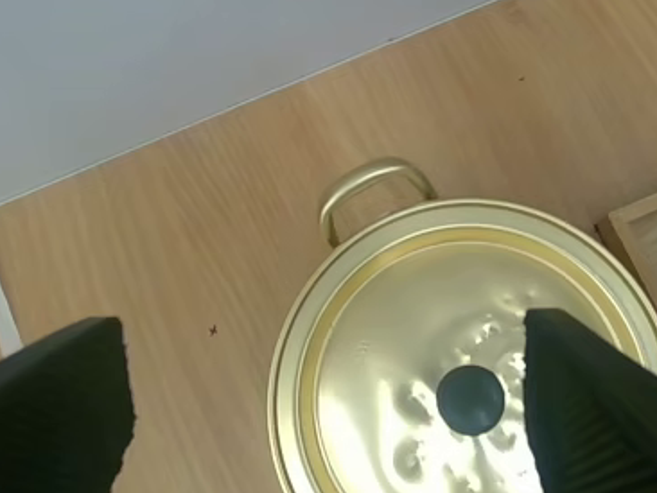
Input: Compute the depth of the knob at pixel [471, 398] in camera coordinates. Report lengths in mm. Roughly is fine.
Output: 284
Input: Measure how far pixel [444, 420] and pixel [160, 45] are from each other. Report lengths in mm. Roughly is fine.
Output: 213
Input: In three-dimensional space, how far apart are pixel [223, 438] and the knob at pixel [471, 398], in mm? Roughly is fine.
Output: 150
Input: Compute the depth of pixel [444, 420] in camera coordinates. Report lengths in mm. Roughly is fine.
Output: 281
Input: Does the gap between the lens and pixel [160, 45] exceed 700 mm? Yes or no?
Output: no
